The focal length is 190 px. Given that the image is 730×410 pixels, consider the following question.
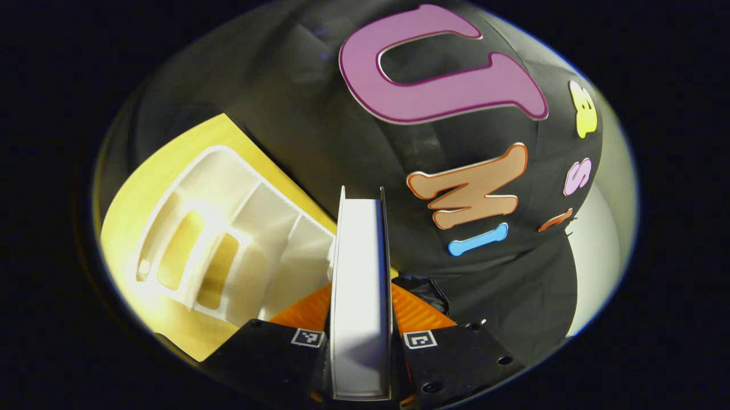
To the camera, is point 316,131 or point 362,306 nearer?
point 362,306

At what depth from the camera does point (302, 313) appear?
0.085 meters

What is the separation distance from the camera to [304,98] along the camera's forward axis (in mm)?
243

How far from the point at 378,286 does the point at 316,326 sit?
4.7 centimetres

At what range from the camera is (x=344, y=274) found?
0.353 ft

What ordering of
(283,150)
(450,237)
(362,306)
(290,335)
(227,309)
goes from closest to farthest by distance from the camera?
1. (290,335)
2. (362,306)
3. (227,309)
4. (283,150)
5. (450,237)

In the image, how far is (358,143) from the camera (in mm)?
310

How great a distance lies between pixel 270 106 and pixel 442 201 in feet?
1.416

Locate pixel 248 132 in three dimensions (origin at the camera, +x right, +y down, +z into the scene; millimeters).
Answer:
(-249, -183, 304)

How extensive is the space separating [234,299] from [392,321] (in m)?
0.295

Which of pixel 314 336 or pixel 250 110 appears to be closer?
pixel 314 336

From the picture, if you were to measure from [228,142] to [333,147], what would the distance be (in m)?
0.242

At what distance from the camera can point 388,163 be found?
340mm

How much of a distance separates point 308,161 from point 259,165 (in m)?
0.126

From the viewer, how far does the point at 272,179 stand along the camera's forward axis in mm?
396

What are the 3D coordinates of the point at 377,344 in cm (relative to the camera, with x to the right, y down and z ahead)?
(0.7, 8.6, 7.3)

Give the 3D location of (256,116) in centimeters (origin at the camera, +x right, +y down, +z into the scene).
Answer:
(-21.0, -20.2, 26.8)

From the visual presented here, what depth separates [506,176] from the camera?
31.1cm

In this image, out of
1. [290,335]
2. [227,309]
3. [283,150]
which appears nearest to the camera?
[290,335]

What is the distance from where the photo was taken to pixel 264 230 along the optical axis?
0.808 ft

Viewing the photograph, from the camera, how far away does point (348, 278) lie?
0.347ft

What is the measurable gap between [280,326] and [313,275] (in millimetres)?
204

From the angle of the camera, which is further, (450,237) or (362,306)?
(450,237)
